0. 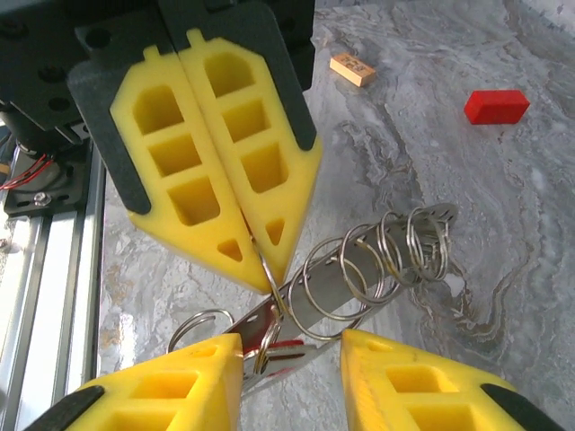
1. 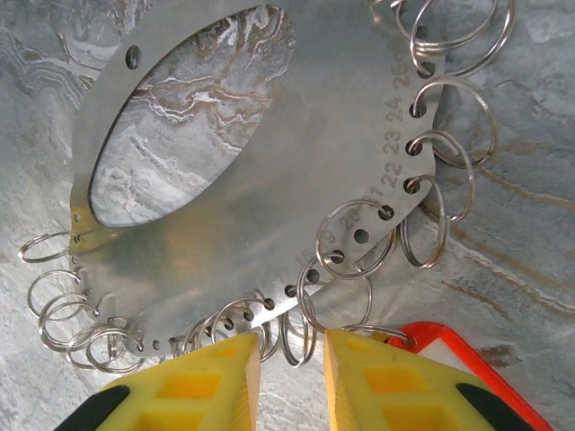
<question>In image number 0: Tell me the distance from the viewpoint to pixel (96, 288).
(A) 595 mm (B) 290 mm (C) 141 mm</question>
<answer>(B) 290 mm</answer>
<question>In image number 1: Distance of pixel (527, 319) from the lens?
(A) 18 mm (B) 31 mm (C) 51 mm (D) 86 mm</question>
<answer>(D) 86 mm</answer>
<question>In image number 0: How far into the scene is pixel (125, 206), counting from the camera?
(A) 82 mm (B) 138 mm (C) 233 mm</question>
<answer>(A) 82 mm</answer>
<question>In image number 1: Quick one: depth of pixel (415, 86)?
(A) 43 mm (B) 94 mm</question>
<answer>(B) 94 mm</answer>
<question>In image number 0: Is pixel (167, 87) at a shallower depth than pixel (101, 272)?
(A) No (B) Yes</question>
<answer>(B) Yes</answer>
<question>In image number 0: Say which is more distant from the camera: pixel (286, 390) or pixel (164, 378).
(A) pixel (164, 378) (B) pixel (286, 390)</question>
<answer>(B) pixel (286, 390)</answer>
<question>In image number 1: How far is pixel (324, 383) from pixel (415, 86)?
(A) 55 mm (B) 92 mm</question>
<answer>(B) 92 mm</answer>
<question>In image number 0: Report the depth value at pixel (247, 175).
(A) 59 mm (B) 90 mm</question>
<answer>(B) 90 mm</answer>
